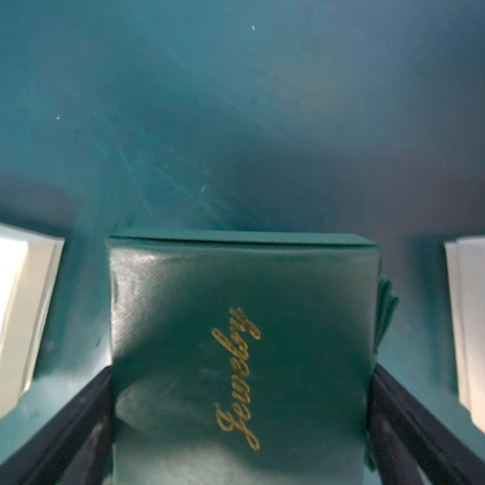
**Question:** How far above or below the gripper's pointing line is the dark green cardboard box at 249,319 in the wrist camera image? No need to be exact.
**Answer:** Up 3 cm

**Question:** What depth would a depth sensor at the camera report for the dark green cardboard box at 249,319? No need to be exact.
**Answer:** 8 cm

